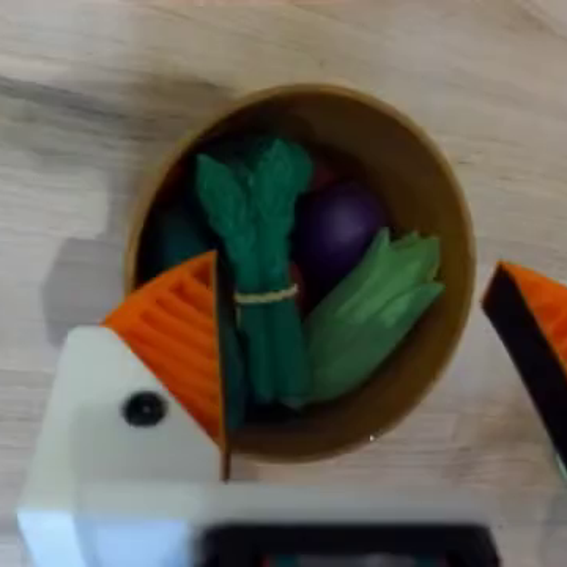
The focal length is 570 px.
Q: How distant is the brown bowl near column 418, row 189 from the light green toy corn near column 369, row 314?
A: 55 millimetres
